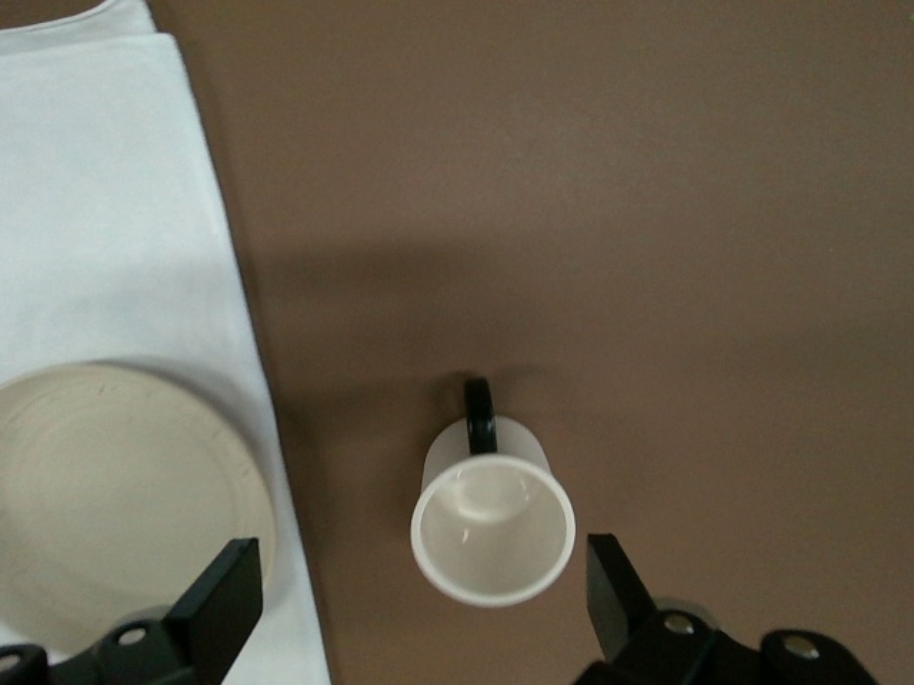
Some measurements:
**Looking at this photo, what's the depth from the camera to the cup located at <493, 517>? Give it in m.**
0.398 m

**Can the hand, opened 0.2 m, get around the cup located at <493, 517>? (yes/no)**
Yes

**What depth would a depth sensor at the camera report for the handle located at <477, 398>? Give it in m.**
0.351 m

